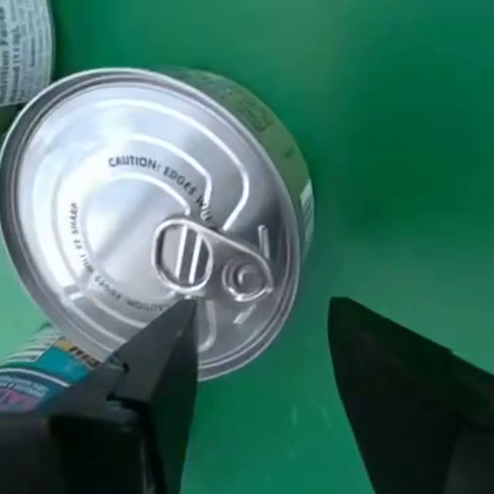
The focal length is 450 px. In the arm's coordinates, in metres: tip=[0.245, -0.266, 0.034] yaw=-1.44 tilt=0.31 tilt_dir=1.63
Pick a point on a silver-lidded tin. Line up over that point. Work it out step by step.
Silver-lidded tin: pixel (155, 192)
Going straight down, the gripper lands at: (260, 318)
Error right in the picture ≈ -0.025 m
Error up in the picture ≈ 0.032 m
Picture right, in the arm's axes = (cos(yaw), sin(yaw)) = (cos(-1.44), sin(-1.44)) = (0.130, -0.991)
Picture up, in the arm's axes = (-sin(yaw), cos(yaw)) = (0.991, 0.130)
Move = error right × picture right + error up × picture up = -0.025 × (0.130, -0.991) + 0.032 × (0.991, 0.130) = (0.028, 0.029) m
Target = tip + move = (0.245, -0.266) + (0.028, 0.029) = (0.273, -0.237) m
Distance to move = √(0.028² + 0.029²) = 0.040 m
Lined up to begin with (within 0.02 m)? 0.040 ≥ 0.02, so no
